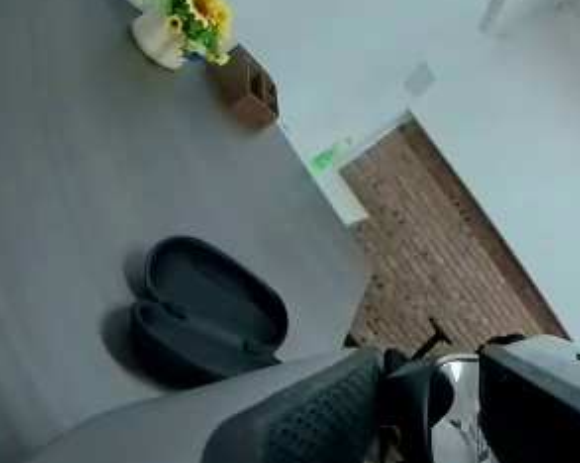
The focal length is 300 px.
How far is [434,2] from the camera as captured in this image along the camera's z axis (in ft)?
3.341

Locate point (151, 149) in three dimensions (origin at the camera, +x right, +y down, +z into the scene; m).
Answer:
(-0.191, -0.104, 0.419)

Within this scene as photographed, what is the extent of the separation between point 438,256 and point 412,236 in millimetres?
248

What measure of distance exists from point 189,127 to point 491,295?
7.354ft

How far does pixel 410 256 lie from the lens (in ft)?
6.852

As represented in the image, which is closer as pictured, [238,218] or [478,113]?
[238,218]

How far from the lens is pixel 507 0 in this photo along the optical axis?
107.5 centimetres

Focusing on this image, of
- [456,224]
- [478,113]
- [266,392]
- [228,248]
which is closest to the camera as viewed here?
[266,392]

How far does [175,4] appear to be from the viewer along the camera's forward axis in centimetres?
48.6

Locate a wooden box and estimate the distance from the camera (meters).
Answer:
[248, 88], 0.790 meters

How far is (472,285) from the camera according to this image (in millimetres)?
1939

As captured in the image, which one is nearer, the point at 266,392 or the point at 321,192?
the point at 266,392

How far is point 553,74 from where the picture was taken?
1.402 meters

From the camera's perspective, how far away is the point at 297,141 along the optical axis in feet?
4.770

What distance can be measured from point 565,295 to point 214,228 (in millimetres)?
2352

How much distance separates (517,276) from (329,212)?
1.727 meters

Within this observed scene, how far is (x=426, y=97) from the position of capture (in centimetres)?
177.6

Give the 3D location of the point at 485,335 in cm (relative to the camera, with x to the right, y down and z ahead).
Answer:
(143.7, 86.6, 192.5)
